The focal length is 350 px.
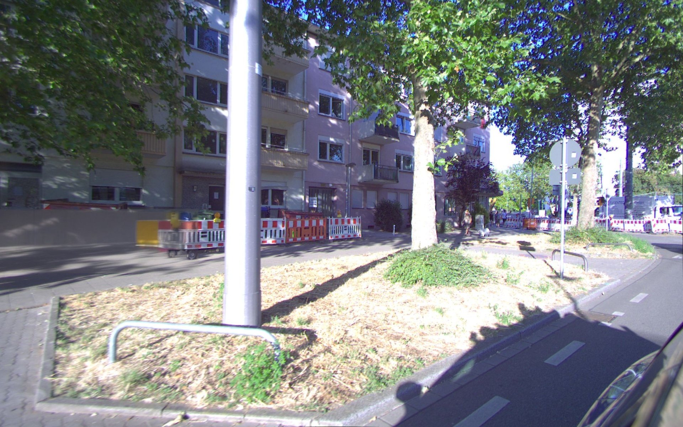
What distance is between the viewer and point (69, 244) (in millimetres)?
10391

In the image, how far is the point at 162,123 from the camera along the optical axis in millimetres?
9334

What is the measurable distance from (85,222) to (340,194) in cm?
1479

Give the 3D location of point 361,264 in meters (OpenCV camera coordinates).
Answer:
(0.61, 1.27, 8.52)

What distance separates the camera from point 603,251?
1225 cm

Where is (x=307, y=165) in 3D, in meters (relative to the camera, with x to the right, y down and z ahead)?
(-1.75, -2.53, 21.20)

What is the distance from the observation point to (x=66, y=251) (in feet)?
33.7

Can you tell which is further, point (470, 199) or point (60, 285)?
point (470, 199)

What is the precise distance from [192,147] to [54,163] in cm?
527

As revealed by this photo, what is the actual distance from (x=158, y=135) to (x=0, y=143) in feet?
27.8

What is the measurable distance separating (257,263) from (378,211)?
14.2 metres

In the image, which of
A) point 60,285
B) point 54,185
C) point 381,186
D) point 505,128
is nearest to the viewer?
point 60,285

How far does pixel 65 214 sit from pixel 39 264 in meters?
1.53

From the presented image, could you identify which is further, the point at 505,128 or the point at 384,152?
the point at 384,152

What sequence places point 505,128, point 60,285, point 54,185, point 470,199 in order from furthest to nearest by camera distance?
point 470,199
point 505,128
point 54,185
point 60,285

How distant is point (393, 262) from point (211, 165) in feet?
43.3

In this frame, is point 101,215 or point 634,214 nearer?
point 101,215

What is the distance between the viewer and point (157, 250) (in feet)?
35.0

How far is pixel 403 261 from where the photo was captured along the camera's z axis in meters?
6.49

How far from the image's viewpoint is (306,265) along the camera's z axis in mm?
8566

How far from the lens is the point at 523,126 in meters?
20.4

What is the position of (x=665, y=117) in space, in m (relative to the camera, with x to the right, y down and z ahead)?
(22.31, -6.01, 24.03)

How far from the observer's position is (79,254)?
32.0 ft
